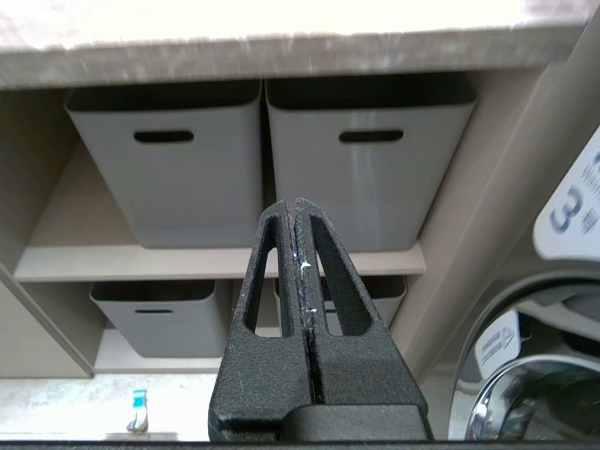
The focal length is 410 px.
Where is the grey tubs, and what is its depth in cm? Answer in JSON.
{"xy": [170, 169], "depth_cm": 57.3}
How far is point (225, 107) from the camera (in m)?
0.49
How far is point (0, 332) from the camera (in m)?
0.84
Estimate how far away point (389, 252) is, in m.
0.70
